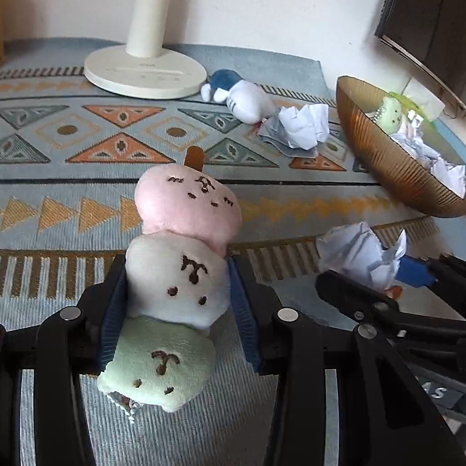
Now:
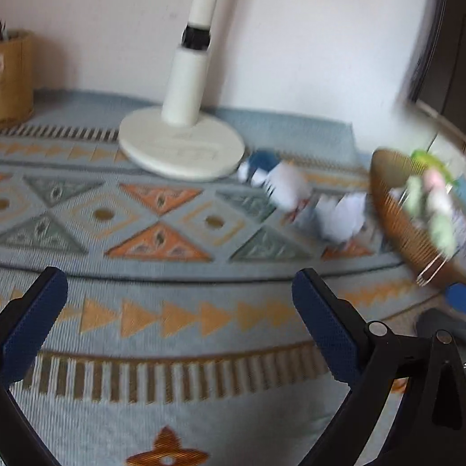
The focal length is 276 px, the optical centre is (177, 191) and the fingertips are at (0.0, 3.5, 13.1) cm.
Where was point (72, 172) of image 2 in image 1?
[38, 100]
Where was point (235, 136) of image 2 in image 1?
[198, 65]
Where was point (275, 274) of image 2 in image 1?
[238, 176]
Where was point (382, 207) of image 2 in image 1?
[351, 125]
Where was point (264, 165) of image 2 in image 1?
[225, 83]
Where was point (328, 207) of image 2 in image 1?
[290, 113]
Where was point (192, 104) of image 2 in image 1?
[154, 36]
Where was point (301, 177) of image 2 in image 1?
[264, 94]
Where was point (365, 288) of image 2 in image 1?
[338, 198]
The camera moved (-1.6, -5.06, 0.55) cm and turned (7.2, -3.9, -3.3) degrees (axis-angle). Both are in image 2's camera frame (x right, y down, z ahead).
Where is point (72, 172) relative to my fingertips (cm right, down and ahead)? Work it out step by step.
In image 1: (38, 100)
Lens distortion: too large to triangulate
Depth by eye ≈ 27.0 cm
Right of the camera ≈ -10.9 cm
Down from the camera ≈ -2.0 cm
Offset = (right, down, depth) - fingertips = (-10.9, -2.0, 27.0) - (0.0, 3.5, 13.1) = (-10.9, -5.5, 13.9) cm
Is that point where the fingertips would close? no
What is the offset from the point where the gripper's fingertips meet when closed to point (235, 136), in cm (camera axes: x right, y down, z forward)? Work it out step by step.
In image 1: (198, 65)
Lens distortion: too large to triangulate
Depth by eye ≈ 36.1 cm
Right of the camera ≈ 7.8 cm
Down from the camera ≈ -7.4 cm
Offset = (right, down, depth) - fingertips = (7.8, -7.4, 36.1) - (0.0, 3.5, 13.1) = (7.8, -10.9, 23.0) cm
Is that point where the fingertips would close? no
